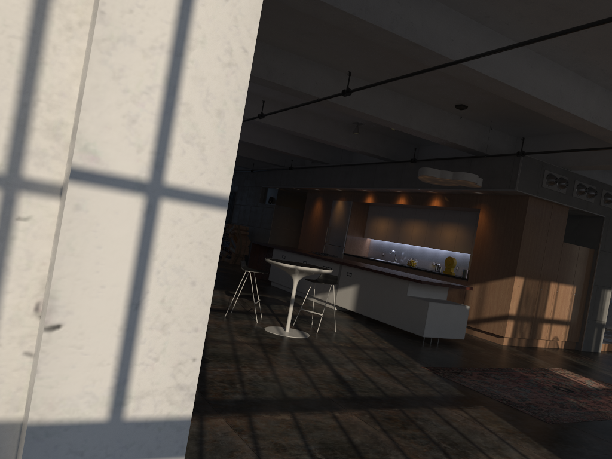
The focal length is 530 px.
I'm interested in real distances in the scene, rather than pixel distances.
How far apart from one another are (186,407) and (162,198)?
1.91 feet

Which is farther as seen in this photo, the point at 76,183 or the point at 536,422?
the point at 536,422

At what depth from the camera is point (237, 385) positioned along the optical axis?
4479 mm

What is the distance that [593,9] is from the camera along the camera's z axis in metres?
5.11

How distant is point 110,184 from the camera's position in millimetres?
1313

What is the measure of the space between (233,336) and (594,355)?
294 inches

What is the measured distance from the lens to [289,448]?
3.37m

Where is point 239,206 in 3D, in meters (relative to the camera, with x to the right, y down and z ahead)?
(-3.26, -1.27, 19.45)

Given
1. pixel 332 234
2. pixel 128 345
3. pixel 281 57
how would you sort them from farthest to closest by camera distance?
pixel 332 234
pixel 281 57
pixel 128 345

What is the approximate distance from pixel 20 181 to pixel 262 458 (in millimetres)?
2360

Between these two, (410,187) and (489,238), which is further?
(410,187)

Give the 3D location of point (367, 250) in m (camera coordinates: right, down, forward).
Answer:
(1.08, 0.26, 14.51)

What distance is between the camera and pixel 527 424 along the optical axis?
4796 millimetres

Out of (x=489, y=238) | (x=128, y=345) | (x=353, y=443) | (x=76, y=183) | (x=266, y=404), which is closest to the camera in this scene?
(x=76, y=183)

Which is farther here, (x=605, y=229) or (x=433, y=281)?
(x=605, y=229)

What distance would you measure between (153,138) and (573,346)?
35.9ft

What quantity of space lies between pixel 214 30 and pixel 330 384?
408cm

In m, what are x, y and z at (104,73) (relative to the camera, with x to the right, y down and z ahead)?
(-0.54, -0.41, 1.28)

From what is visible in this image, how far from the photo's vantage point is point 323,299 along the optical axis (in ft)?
35.1

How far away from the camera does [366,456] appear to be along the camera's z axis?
344 cm

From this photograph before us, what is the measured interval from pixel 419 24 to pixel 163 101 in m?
4.63

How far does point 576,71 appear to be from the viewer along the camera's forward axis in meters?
6.68

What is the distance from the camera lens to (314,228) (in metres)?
15.6
